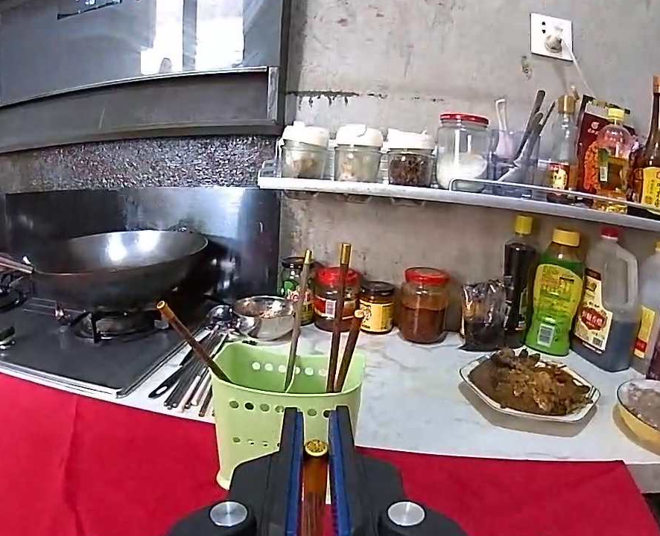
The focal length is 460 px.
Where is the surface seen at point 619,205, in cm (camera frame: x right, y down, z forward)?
(51.9, -12.3, 70.3)

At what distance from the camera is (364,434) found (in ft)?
1.802

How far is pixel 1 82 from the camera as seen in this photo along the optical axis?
2.923ft

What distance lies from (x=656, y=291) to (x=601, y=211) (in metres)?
0.207

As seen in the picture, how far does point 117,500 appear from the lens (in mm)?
384

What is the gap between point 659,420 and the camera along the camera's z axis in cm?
49.9

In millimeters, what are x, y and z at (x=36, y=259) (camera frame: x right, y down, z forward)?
(-567, -29, 760)

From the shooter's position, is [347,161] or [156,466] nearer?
[156,466]

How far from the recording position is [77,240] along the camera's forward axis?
0.882 m

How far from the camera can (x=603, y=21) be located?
2.345 ft

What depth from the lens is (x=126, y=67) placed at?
0.843 meters

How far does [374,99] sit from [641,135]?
0.558 metres

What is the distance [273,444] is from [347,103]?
2.179 ft

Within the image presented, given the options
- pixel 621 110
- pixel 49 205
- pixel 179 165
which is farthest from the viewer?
pixel 49 205

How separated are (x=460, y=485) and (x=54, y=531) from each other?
16.81 inches

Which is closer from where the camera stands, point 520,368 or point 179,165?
point 520,368

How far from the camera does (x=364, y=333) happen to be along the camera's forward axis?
887mm

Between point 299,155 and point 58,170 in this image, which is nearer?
point 299,155

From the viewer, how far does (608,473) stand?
0.444 m

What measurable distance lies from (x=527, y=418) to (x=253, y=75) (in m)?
0.767

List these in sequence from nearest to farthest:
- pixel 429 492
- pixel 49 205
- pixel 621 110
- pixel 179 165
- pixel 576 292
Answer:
1. pixel 429 492
2. pixel 621 110
3. pixel 576 292
4. pixel 179 165
5. pixel 49 205

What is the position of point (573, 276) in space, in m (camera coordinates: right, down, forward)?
(0.458, 0.008, 0.777)

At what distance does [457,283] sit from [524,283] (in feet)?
0.446
